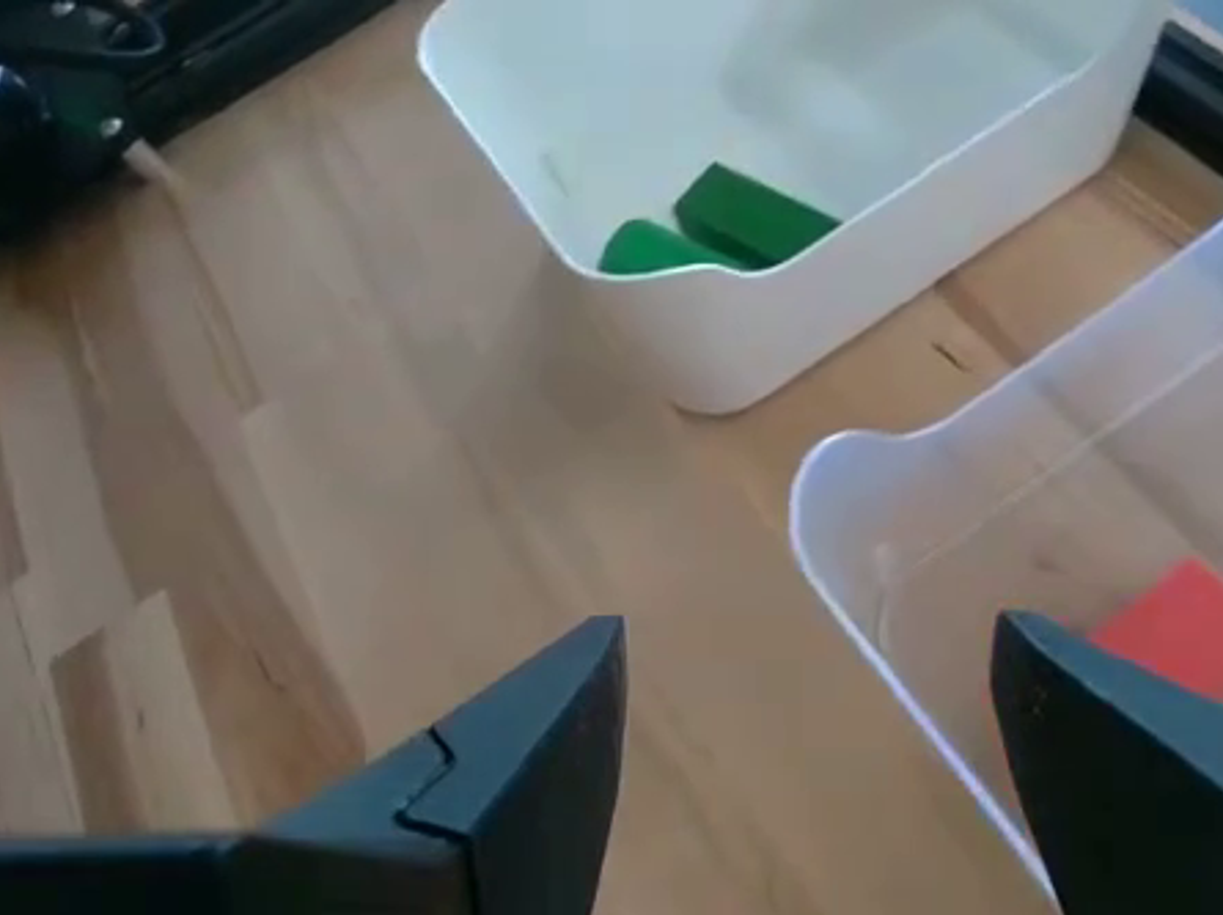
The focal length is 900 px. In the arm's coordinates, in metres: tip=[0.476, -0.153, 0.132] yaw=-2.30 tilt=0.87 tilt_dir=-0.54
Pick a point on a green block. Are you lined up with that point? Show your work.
Green block: at (737, 215)
Where the gripper would land if it went straight down: (896, 816)
Error right in the picture ≈ -0.034 m
Error up in the picture ≈ 0.183 m
Picture right, in the arm's axes = (cos(yaw), sin(yaw)) = (cos(-2.30), sin(-2.30)) = (-0.666, -0.746)
Picture up, in the arm's axes = (-sin(yaw), cos(yaw)) = (0.746, -0.666)
Move = error right · picture right + error up · picture up = -0.034 · (-0.666, -0.746) + 0.183 · (0.746, -0.666) = (0.159, -0.097) m
Target = tip + move = (0.476, -0.153) + (0.159, -0.097) = (0.635, -0.250) m
Distance to move = √(0.159² + (-0.097)²) = 0.186 m
Lined up (within 0.02 m)? 0.186 ≥ 0.02, so no
